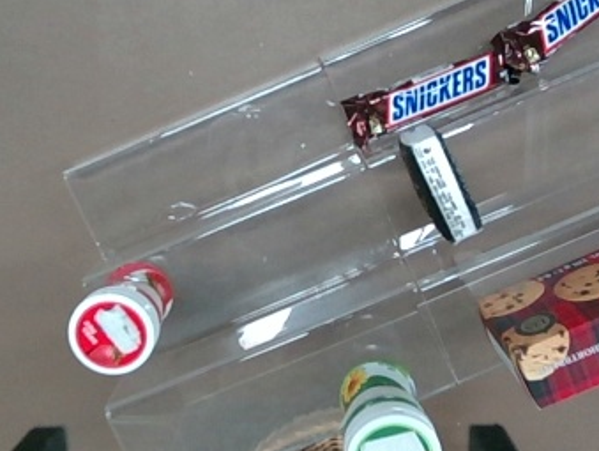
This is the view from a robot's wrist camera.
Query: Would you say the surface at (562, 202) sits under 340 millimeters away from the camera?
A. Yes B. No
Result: B. No
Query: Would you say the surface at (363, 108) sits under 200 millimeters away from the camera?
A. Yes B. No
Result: B. No
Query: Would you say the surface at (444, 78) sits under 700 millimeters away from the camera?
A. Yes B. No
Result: A. Yes
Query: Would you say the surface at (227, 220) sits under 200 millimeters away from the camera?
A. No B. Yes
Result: A. No
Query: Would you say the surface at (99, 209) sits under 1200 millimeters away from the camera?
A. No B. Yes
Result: B. Yes
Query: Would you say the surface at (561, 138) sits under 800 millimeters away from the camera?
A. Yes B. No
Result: A. Yes
